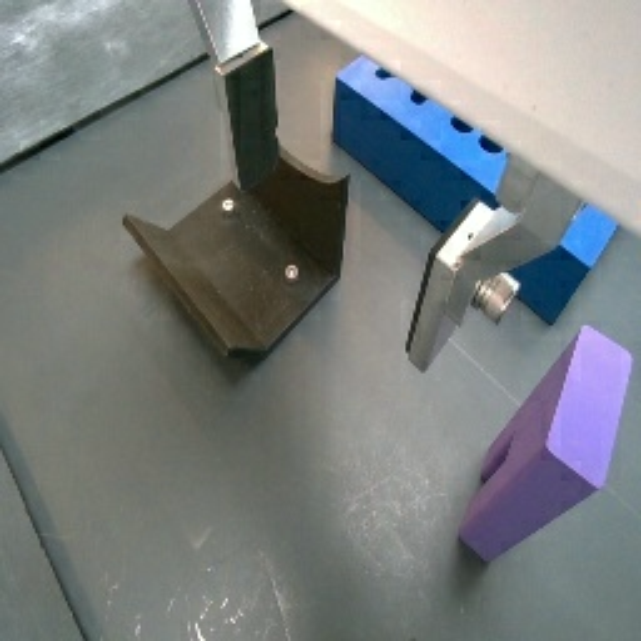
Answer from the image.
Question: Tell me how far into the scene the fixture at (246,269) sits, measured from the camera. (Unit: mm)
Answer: 296 mm

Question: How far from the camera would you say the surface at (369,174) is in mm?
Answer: 357 mm

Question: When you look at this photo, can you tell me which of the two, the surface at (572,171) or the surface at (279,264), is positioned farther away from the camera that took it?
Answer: the surface at (279,264)

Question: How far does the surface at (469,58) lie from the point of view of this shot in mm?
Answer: 69 mm

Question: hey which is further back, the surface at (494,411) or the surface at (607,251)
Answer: the surface at (607,251)

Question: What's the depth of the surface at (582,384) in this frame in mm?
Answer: 152 mm

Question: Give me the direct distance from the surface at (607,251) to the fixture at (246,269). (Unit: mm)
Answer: 296 mm

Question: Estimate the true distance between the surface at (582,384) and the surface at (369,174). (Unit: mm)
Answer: 244 mm

